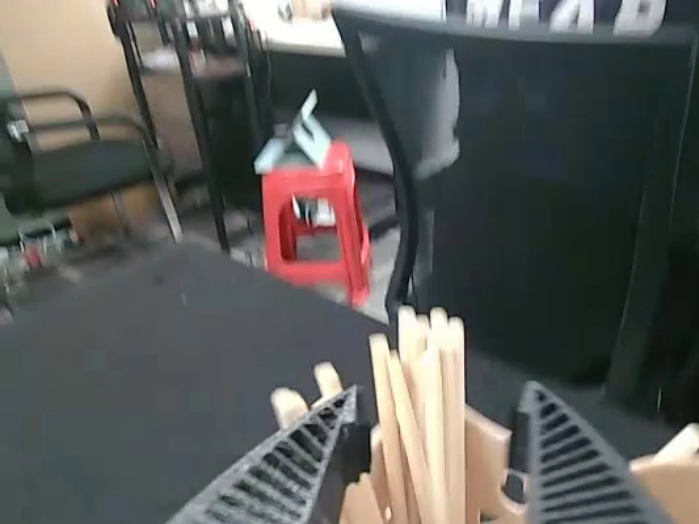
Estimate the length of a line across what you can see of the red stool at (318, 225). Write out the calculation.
True size ≈ 23.6 cm
Endpoints: (265, 228), (362, 223)
Size in the image = √((362 − 265)² + (228 − 223)²) = 97 px
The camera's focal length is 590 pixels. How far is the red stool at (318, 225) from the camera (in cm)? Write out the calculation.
Depth = focal length × true size ÷ size in the image = 590 × 23.6 ÷ 97 = 143.5 cm
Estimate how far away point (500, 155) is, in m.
0.647
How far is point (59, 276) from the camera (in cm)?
175.6
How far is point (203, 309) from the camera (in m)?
0.525
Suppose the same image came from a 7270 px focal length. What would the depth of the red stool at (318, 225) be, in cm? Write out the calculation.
Depth = focal length × true size ÷ size in the image = 7270 × 23.6 ÷ 97 = 1768.8 cm
